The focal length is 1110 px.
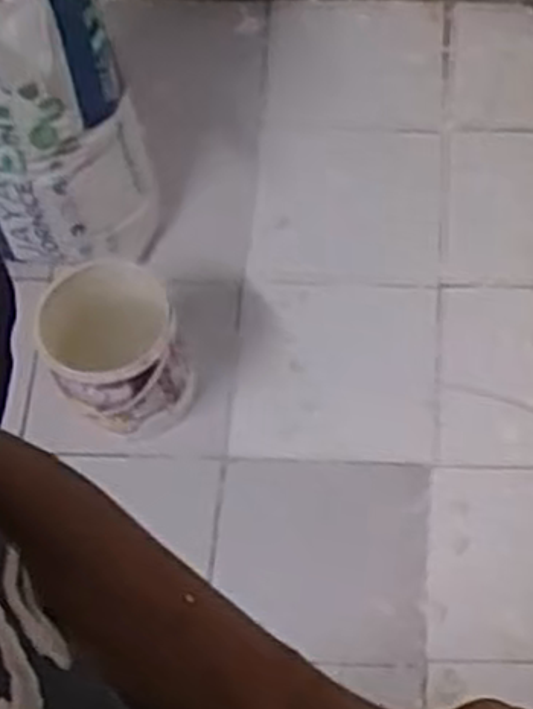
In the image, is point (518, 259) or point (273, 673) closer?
point (273, 673)

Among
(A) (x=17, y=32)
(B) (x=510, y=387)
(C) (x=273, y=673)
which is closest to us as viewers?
(C) (x=273, y=673)

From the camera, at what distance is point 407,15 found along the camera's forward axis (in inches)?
67.38

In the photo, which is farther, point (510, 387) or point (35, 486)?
point (510, 387)

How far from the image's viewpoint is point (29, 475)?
486mm

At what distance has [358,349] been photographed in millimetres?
1521

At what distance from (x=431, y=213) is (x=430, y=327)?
0.568 feet

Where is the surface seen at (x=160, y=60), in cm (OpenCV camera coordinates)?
(-14.0, -39.9, 162.0)

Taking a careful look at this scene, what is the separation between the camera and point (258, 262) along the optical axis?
61.50 inches

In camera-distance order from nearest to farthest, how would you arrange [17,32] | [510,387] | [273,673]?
1. [273,673]
2. [17,32]
3. [510,387]

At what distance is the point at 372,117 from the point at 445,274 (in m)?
0.23

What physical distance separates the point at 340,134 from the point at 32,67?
0.44 meters

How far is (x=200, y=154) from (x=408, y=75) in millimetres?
349

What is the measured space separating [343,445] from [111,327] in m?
0.33

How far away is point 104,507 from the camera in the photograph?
486mm

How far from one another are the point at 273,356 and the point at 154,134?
0.35 m

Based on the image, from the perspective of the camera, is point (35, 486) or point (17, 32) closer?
point (35, 486)

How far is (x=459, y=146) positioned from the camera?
1658mm

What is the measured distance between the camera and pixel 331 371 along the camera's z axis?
4.949 feet

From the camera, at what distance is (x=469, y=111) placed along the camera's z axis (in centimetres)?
167.3

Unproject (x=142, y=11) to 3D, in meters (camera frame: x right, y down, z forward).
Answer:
(-0.169, -0.477, 1.675)

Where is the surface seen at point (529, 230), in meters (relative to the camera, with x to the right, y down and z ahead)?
(0.370, -0.174, 1.564)

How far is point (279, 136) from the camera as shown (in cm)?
158.7
